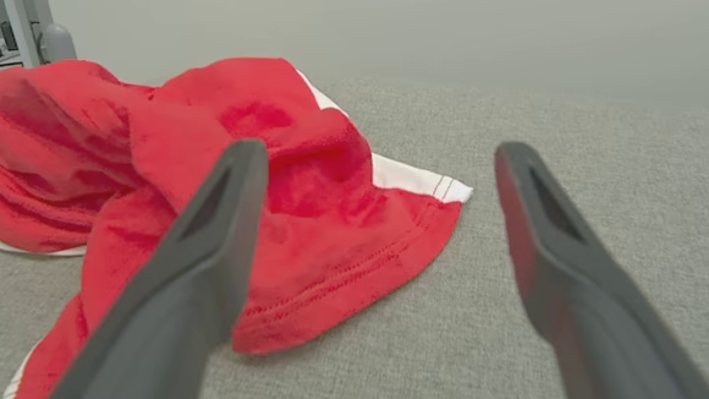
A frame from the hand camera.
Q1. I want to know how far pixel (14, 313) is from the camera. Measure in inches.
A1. 11.1 inches.

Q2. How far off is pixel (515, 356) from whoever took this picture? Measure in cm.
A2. 24.0 centimeters.

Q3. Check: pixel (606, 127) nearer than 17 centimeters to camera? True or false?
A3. False.

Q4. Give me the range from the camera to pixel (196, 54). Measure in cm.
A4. 83.8 centimeters.

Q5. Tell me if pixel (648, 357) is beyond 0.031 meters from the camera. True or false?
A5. True.

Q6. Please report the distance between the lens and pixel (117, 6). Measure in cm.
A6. 83.1 centimeters.

